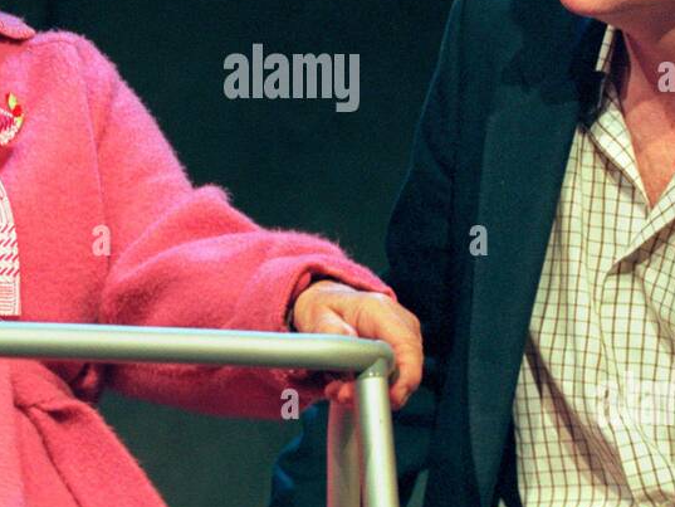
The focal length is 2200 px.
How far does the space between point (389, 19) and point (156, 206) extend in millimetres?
967

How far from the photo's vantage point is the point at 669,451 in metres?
2.41

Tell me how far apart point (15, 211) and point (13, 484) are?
0.30m

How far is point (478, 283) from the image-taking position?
248 centimetres

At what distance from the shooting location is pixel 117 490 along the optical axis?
2.22 m

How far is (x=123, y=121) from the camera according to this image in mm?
2400

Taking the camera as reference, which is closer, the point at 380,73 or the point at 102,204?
the point at 102,204

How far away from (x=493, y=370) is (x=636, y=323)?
0.55ft

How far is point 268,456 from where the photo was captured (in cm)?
333

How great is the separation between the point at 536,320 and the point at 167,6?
95cm

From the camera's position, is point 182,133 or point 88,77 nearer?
point 88,77

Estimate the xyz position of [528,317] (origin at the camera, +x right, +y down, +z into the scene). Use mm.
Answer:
(211, 71, 2444)

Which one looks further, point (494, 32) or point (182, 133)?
point (182, 133)

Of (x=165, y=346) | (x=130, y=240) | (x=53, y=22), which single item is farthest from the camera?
(x=53, y=22)

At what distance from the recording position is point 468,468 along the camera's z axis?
8.09 feet

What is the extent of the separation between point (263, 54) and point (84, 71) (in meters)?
0.78

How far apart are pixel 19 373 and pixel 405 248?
1.93 feet

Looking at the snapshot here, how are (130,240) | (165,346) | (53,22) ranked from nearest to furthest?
1. (165,346)
2. (130,240)
3. (53,22)

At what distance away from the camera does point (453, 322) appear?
2570 mm

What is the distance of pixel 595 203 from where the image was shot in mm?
2501

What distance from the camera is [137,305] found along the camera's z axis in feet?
7.48

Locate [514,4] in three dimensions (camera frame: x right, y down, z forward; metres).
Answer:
(0.21, -0.30, 2.64)

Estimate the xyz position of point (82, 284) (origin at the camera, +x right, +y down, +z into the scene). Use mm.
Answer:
(-265, 33, 2283)
